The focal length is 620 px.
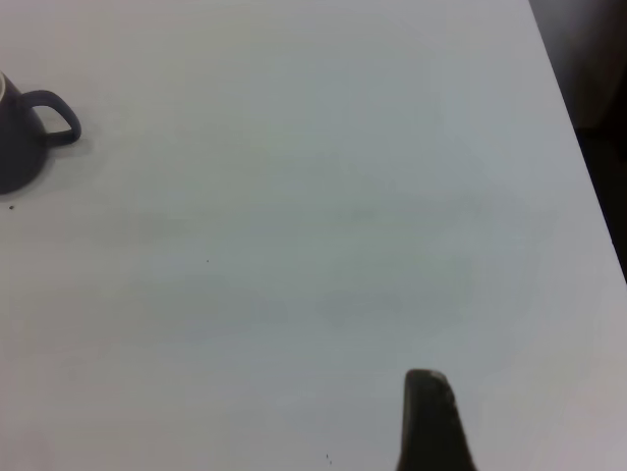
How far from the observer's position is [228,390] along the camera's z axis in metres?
0.471

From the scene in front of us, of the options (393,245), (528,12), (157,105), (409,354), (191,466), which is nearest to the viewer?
(191,466)

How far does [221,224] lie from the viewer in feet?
1.787

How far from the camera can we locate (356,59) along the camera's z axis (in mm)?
639

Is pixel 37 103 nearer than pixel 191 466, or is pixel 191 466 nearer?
pixel 191 466

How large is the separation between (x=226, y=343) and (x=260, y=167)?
172mm

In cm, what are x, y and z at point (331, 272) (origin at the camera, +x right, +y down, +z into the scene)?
(1.5, 3.1, 52.0)

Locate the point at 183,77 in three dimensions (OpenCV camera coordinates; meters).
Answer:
(-0.131, -0.159, 0.631)

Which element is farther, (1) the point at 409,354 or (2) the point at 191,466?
(1) the point at 409,354

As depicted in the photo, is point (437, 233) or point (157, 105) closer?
point (437, 233)

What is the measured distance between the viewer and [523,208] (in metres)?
0.548

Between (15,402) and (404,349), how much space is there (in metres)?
0.299

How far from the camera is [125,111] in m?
0.610

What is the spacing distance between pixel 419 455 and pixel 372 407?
1.256ft

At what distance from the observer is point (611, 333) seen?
0.489m

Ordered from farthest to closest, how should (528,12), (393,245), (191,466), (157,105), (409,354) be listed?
(528,12)
(157,105)
(393,245)
(409,354)
(191,466)

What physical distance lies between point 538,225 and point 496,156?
3.11 inches

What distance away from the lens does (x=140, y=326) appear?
1.636 feet

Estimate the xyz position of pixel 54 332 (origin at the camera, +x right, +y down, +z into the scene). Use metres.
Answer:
(-0.207, 0.078, 0.497)

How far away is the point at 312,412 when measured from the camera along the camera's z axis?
46.2 centimetres

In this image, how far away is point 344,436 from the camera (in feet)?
1.486

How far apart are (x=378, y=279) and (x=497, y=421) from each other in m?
0.141

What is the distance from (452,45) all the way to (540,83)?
0.097 metres
